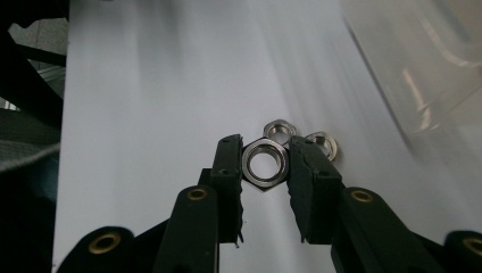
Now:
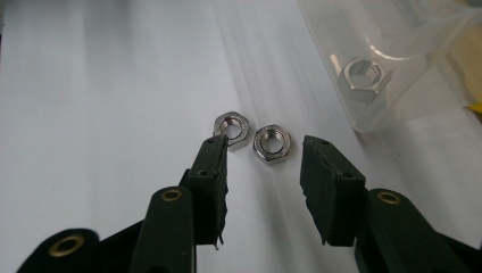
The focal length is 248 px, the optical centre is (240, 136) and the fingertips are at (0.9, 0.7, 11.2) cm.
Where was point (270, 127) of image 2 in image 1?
[317, 133]
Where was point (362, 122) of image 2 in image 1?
[409, 128]
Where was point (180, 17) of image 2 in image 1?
[226, 32]
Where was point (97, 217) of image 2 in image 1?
[132, 217]
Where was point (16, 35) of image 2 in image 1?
[80, 52]
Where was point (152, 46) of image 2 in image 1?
[200, 59]
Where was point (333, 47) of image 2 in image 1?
[380, 56]
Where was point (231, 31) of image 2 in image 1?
[276, 43]
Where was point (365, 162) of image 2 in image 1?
[413, 167]
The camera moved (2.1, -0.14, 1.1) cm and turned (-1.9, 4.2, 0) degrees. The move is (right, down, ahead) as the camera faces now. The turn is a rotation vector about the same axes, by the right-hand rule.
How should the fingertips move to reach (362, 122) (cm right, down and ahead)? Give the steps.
In image 1: (409, 128)
Lens distortion: small
With the camera's turn undone = (409, 128) rotated by (1.9, -4.2, 0) degrees = (384, 120)
Disparity in x = 384 - 362 = 22 px
Pixels from centre = 384 - 240 = 144 px
Depth = (focal length * move right - pixels from centre * move ahead) / disparity = (248 * 2.1 - 144 * 1.1) / 22 = (520.8 - 158.4) / 22 = 362.4 / 22 = 16.5 cm
Right of the camera = (x - centre x) * depth / focal length = (362 - 240) * 16.5 / 248 = 8.1 cm
Down from the camera = (y - centre y) * depth / focal length = (122 - 136) * 16.5 / 248 = -0.9 cm
From the fingertips = (right, down, depth) - fingertips = (8.1, -0.9, 16.5) - (0.9, 0.7, 11.2) = (7.2, -1.6, 5.3) cm
Is that point where the fingertips would close? no
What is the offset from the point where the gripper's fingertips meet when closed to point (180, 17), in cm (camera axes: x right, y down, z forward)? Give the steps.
In image 1: (226, 32)
Lens distortion: small
With the camera's turn undone = (226, 32) rotated by (1.9, -4.2, 0) degrees = (207, 21)
Disparity in x = 207 - 180 = 27 px
Pixels from centre = 207 - 240 = -33 px
Depth = (focal length * move right - pixels from centre * move ahead) / disparity = (248 * 2.1 - (-33) * 1.1) / 27 = (520.8 - (-36.3)) / 27 = 557.1 / 27 = 20.6 cm
Right of the camera = (x - centre x) * depth / focal length = (180 - 240) * 20.6 / 248 = -5.0 cm
Down from the camera = (y - centre y) * depth / focal length = (17 - 136) * 20.6 / 248 = -9.9 cm
From the fingertips = (right, down, depth) - fingertips = (-5.0, -9.9, 20.6) - (0.9, 0.7, 11.2) = (-5.9, -10.6, 9.4) cm
Is that point where the fingertips would close? no
